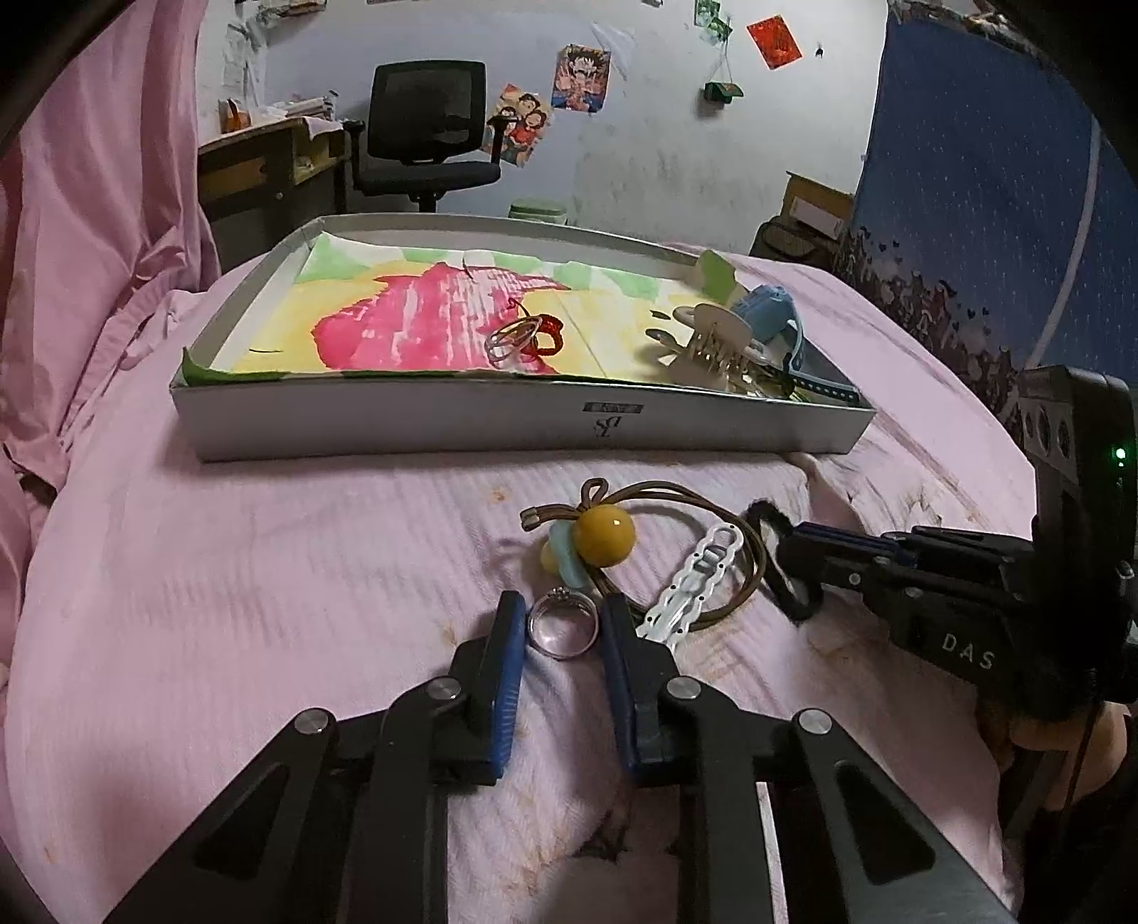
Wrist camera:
- What depth would a depth sensor at the camera report for the bedspread at (199, 604) (mm)? Just the number.
= 90
- In the real world, how wide is the yellow bead at (602, 531) (mm)? Just the number.
= 17
- depth of the yellow bead at (602, 531)
Measure in mm. Just the number.
= 117
